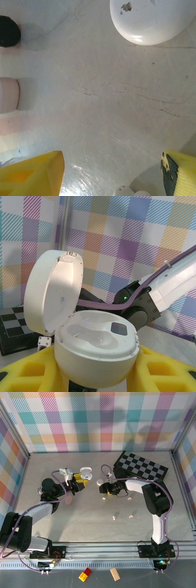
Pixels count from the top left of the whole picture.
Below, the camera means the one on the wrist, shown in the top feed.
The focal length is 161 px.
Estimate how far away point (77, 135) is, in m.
0.154
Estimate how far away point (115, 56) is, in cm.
11.5
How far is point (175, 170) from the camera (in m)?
0.073
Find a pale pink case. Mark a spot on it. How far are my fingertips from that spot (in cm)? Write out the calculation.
Where the fingertips would meet: at (112, 158), depth: about 9.3 cm
Pale pink case: at (6, 95), depth: about 22.8 cm
Forward = object depth - fingertip depth = 22.8 - 9.3 = 13.5 cm
Right of the fingertips: about -15.0 cm
Down from the fingertips: about -4.0 cm
Straight-line distance = sqrt(forward^2 + right^2 + down^2) = sqrt(13.5^2 + (-15.0)^2 + (-4.0)^2) = 20.6 cm
